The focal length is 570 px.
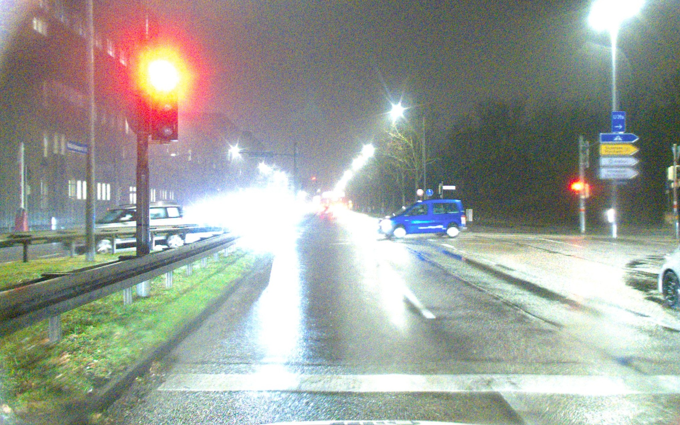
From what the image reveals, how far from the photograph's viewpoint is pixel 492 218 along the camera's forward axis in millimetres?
55717

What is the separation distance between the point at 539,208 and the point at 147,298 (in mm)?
47980

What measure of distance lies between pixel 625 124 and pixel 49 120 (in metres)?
44.5

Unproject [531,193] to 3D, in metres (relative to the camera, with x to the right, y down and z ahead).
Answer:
(18.87, -1.82, 56.27)

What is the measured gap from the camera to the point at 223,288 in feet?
32.2

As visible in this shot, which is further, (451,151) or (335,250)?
(451,151)

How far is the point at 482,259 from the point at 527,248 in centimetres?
490

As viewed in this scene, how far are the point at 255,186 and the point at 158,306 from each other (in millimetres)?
34674

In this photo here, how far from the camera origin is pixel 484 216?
5720 cm

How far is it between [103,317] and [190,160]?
131 feet

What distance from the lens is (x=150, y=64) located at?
8.70 meters

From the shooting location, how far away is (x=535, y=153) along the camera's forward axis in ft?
177

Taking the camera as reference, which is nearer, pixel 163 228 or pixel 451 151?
pixel 163 228

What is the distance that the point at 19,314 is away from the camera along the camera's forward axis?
4077mm

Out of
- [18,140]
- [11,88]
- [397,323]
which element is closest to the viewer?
[397,323]

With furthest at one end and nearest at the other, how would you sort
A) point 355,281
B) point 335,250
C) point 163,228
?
point 335,250, point 163,228, point 355,281

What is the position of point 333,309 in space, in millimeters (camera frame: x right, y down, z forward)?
(-96, 1417, 8779)

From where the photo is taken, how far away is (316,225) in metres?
42.4

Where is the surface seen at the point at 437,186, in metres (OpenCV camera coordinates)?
(8.98, -2.23, 52.73)

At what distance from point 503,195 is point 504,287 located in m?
52.8

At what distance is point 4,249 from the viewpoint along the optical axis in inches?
511

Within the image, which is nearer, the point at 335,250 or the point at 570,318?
the point at 570,318

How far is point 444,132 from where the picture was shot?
2326 inches
